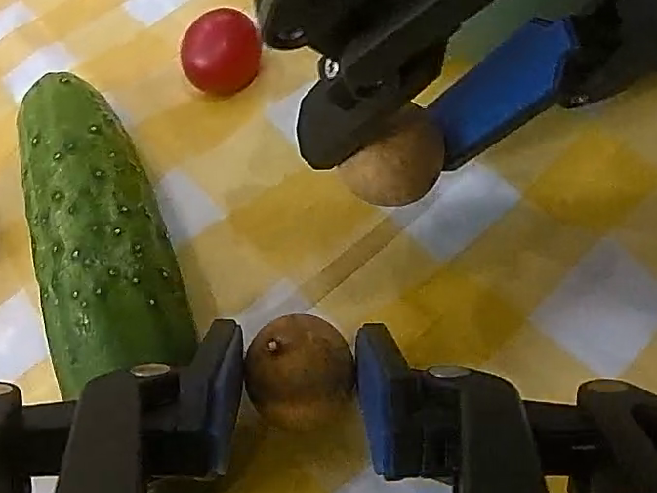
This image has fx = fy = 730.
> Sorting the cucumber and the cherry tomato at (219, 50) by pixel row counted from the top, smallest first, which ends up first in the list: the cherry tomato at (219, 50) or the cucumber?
the cherry tomato
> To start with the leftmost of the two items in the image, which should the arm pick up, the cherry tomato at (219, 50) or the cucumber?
the cucumber
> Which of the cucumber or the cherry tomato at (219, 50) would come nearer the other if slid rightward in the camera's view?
the cucumber
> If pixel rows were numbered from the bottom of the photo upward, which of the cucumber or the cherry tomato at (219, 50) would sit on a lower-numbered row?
the cucumber
